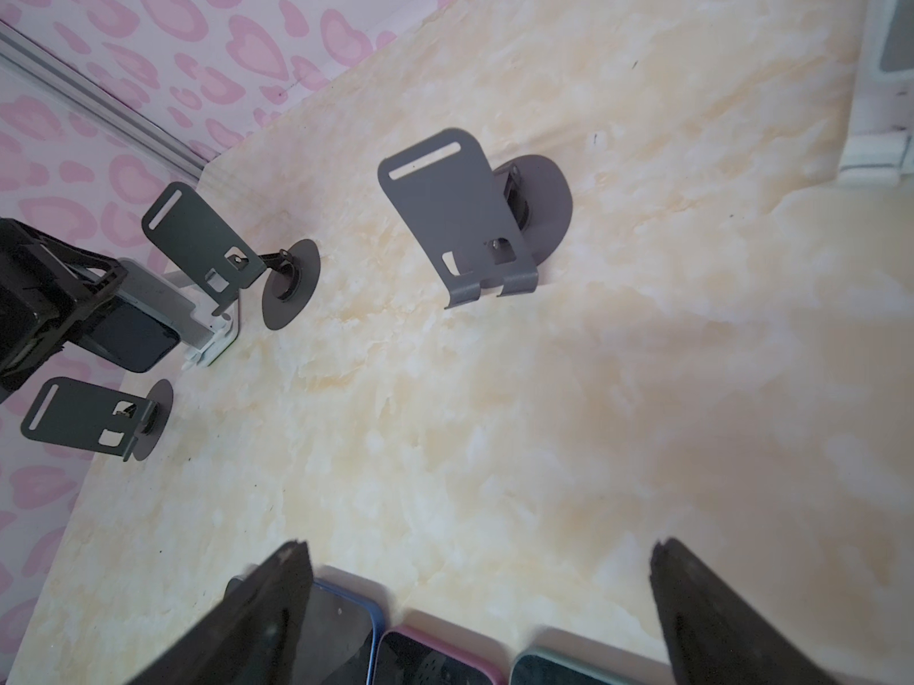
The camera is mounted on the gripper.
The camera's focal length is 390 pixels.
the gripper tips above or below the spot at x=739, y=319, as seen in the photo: Below.
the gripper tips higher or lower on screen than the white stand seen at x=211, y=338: Lower.
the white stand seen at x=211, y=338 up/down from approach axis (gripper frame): 8 cm down.
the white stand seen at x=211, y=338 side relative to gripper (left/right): Left.
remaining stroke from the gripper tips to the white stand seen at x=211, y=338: 28 cm.
